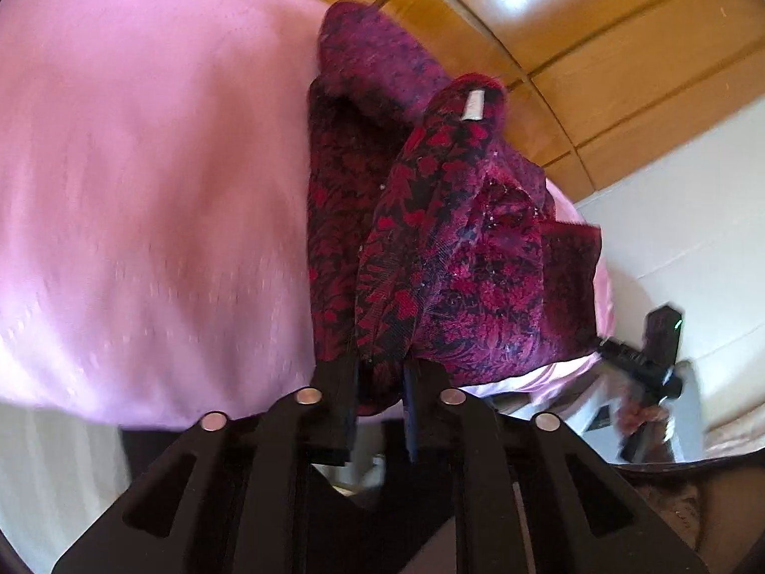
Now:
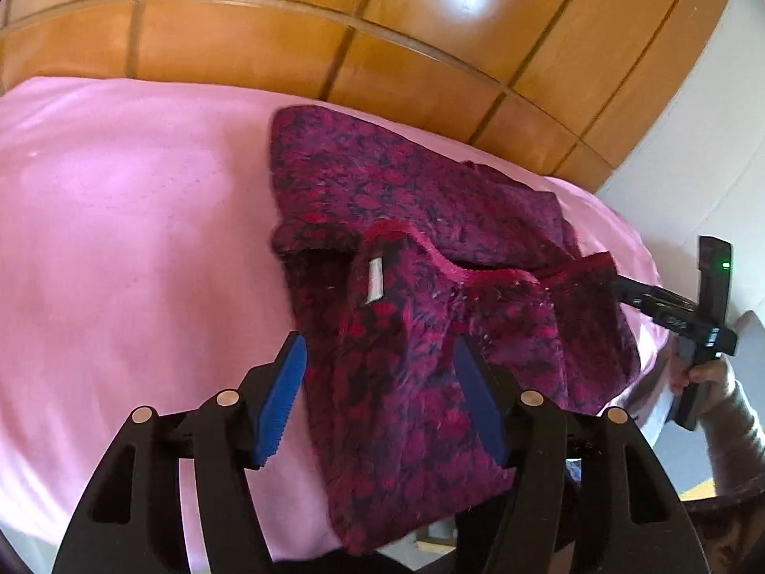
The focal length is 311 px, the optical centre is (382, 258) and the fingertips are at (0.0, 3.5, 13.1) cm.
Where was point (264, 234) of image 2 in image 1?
[299, 85]
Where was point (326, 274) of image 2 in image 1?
[349, 130]
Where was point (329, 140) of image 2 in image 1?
[380, 36]
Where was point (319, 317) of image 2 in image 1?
[339, 157]
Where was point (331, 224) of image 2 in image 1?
[376, 84]
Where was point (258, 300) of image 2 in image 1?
[281, 129]
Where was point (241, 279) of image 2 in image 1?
[269, 107]
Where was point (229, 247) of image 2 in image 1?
[265, 81]
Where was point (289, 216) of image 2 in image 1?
[338, 68]
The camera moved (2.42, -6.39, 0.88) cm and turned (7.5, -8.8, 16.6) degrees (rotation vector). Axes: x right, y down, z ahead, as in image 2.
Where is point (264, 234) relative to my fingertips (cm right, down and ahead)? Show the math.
Same point in image 1: (299, 85)
Lens distortion: too large to triangulate
Depth by eye ≈ 20.9 cm
Right of the camera ≈ -8.3 cm
Down from the camera ≈ -1.7 cm
From the fingertips = (right, down, depth) − fingertips = (-8.3, -1.7, 20.9) − (0.0, 3.5, 13.1) = (-8.3, -5.2, 7.8) cm
Between the fingers? no
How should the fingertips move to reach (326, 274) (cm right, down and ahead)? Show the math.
Same point in image 1: (349, 130)
Lens distortion: too large to triangulate
Depth by eye ≈ 18.6 cm
Right of the camera = (x − centre x) × depth / focal length = (326 − 382) × 18.6 / 311 = -3.3 cm
Down from the camera = (y − centre y) × depth / focal length = (274 − 258) × 18.6 / 311 = 1.0 cm
From the fingertips = (right, down, depth) − fingertips = (-3.3, 1.0, 18.6) − (0.0, 3.5, 13.1) = (-3.3, -2.5, 5.5) cm
Between the fingers? no
